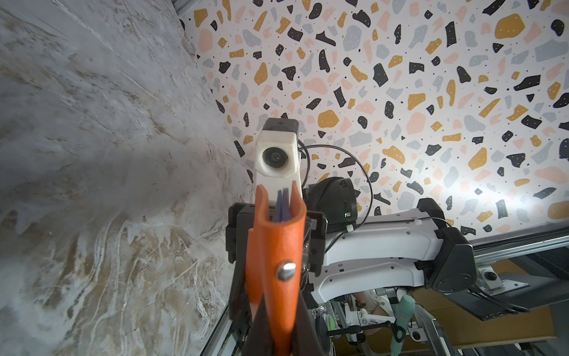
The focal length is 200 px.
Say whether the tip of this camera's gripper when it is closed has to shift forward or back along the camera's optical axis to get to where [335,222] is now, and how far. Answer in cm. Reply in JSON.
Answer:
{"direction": "forward", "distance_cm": 17.4}

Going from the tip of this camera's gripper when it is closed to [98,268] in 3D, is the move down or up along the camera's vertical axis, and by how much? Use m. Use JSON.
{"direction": "down", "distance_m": 0.034}

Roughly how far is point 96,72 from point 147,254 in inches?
10.27

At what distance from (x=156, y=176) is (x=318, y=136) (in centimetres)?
50.2

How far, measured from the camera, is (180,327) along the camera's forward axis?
28.6 cm

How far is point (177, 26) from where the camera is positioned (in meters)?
0.554

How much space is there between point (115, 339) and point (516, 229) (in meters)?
1.064

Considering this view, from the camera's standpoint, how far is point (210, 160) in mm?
491

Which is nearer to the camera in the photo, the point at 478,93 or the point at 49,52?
the point at 49,52

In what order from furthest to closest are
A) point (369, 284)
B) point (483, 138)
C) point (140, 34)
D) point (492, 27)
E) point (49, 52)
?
point (483, 138) → point (492, 27) → point (140, 34) → point (369, 284) → point (49, 52)

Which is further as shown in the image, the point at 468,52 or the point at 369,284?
the point at 468,52

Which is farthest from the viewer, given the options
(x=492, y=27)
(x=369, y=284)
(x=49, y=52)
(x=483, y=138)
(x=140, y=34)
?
(x=483, y=138)

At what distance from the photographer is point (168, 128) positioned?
393mm

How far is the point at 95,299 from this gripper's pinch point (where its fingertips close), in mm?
237

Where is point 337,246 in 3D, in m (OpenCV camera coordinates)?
(0.087, 0.086, 0.307)

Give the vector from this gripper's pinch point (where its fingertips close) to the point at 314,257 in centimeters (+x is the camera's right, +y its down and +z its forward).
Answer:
(3.6, 2.0, 12.0)

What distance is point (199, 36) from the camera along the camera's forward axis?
25.52 inches

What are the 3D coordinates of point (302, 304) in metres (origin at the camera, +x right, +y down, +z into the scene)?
(0.008, 0.043, 0.080)

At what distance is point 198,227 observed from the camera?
1.253ft

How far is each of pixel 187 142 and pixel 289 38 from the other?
0.446 m

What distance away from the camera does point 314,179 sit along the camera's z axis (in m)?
0.717

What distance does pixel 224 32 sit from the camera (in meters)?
0.634

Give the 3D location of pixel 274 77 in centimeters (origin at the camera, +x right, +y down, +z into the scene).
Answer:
(-2.0, -33.1, 64.9)

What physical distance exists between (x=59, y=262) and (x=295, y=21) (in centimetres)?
71.5

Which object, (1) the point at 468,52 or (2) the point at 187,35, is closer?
(1) the point at 468,52

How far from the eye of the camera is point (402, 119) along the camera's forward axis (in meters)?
0.629

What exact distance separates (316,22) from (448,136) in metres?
0.519
